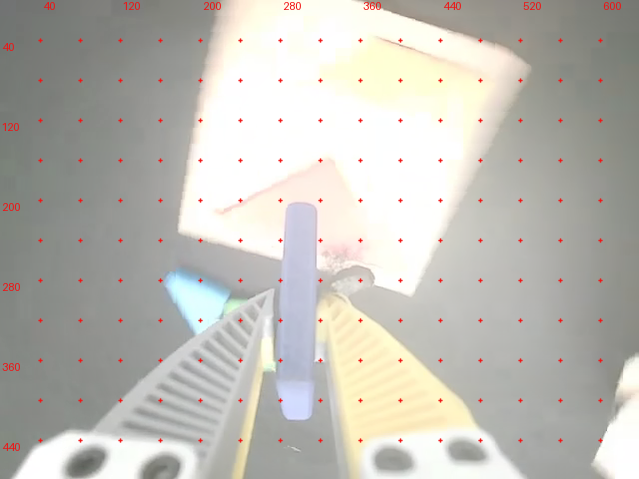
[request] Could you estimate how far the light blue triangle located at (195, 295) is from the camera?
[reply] ~245 mm.
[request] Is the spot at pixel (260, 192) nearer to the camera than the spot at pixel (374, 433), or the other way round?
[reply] The spot at pixel (374, 433).
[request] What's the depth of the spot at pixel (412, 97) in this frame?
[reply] ~196 mm.
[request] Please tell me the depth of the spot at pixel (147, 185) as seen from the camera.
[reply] ~233 mm.
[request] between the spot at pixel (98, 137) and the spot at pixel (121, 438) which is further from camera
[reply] The spot at pixel (98, 137).
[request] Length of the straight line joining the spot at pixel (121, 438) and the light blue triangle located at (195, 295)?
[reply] ~173 mm.
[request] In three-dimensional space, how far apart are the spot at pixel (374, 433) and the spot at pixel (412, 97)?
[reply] ~152 mm.
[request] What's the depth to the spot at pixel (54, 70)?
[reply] ~213 mm.
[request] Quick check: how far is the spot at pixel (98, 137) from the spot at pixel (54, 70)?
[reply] ~35 mm.
